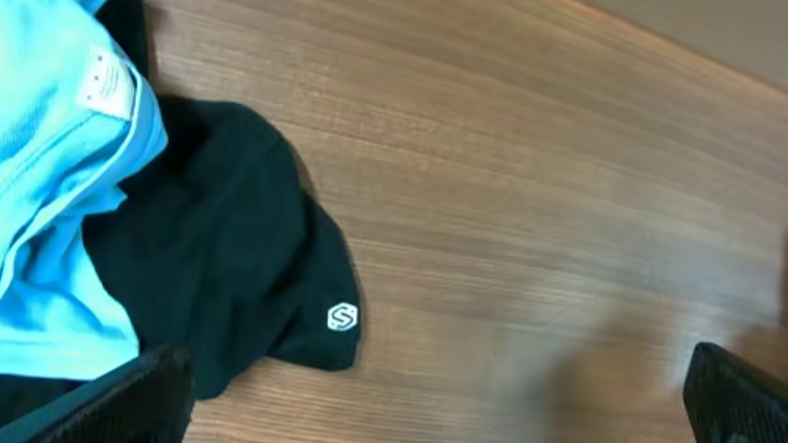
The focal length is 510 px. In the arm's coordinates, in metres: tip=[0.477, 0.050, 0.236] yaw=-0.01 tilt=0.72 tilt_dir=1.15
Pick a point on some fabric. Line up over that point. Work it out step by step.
Fabric: at (49, 112)
Where the gripper would land: (314, 311)
Error right in the image ≈ -0.124 m
Error up in the image ≈ 0.087 m
Image right, in the arm's axes = (cos(yaw), sin(yaw)) = (cos(-0.01), sin(-0.01)) = (1.000, -0.010)
Image up, in the arm's axes = (-sin(yaw), cos(yaw)) = (0.010, 1.000)
Move = error right × image right + error up × image up = -0.124 × (1.000, -0.010) + 0.087 × (0.010, 1.000) = (-0.123, 0.088) m
New position = tip + move = (0.477, 0.050) + (-0.123, 0.088) = (0.354, 0.138) m
Length of the move = √((-0.123)² + 0.088²) = 0.151 m
Lined up before the move (within 0.02 m)? 0.151 ≥ 0.02, so no
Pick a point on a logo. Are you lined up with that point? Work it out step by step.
Logo: at (342, 312)
Where the gripper would land: (314, 311)
Error right in the image ≈ 0.017 m
Error up in the image ≈ -0.001 m
Image right, in the arm's axes = (cos(yaw), sin(yaw)) = (cos(-0.01), sin(-0.01)) = (1.000, -0.010)
Image up, in the arm's axes = (-sin(yaw), cos(yaw)) = (0.010, 1.000)
Move = error right × image right + error up × image up = 0.017 × (1.000, -0.010) + (-0.001) × (0.010, 1.000) = (0.017, -0.001) m
New position = tip + move = (0.477, 0.050) + (0.017, -0.001) = (0.494, 0.049) m
Length of the move = √(0.017² + (-0.001)²) = 0.017 m
Lined up (within 0.02 m)? 0.017 < 0.02, so yes
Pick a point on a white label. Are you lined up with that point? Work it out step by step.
White label: at (104, 96)
Where the gripper would land: (314, 311)
Error right in the image ≈ -0.105 m
Error up in the image ≈ 0.097 m
Image right, in the arm's axes = (cos(yaw), sin(yaw)) = (cos(-0.01), sin(-0.01)) = (1.000, -0.010)
Image up, in the arm's axes = (-sin(yaw), cos(yaw)) = (0.010, 1.000)
Move = error right × image right + error up × image up = -0.105 × (1.000, -0.010) + 0.097 × (0.010, 1.000) = (-0.104, 0.098) m
New position = tip + move = (0.477, 0.050) + (-0.104, 0.098) = (0.373, 0.148) m
Length of the move = √((-0.104)² + 0.098²) = 0.143 m
Lined up (within 0.02 m)? 0.143 ≥ 0.02, so no
